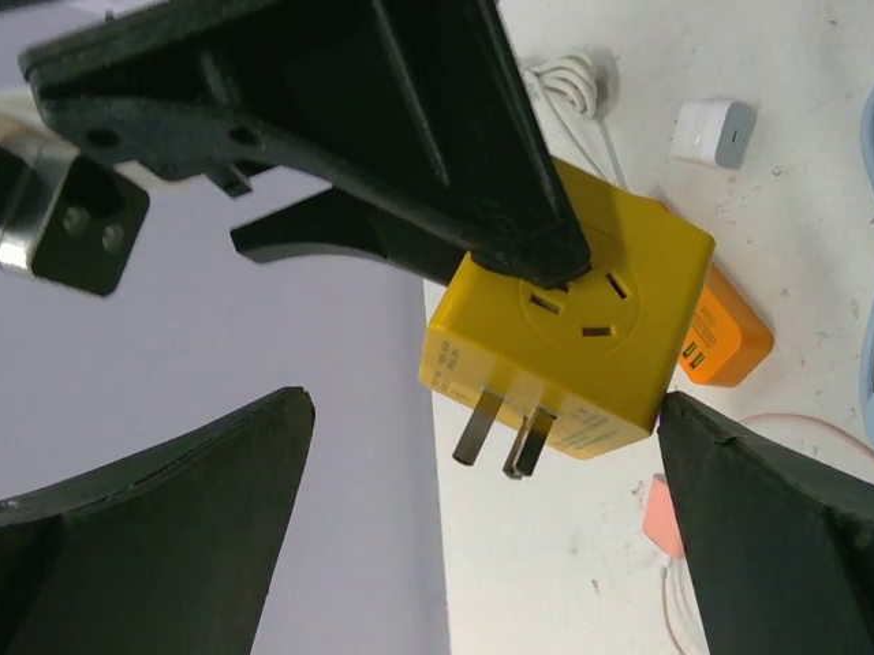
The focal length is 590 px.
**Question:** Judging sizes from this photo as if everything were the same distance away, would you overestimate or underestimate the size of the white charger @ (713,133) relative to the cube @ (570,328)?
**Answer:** underestimate

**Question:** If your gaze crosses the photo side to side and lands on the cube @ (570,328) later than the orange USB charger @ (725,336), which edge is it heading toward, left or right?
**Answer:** left

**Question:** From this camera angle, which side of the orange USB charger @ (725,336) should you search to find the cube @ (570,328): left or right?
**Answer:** left

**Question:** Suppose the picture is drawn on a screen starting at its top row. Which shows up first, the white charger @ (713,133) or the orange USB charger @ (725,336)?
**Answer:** the white charger

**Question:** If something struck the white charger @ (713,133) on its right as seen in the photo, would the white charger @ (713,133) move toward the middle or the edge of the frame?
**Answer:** the middle

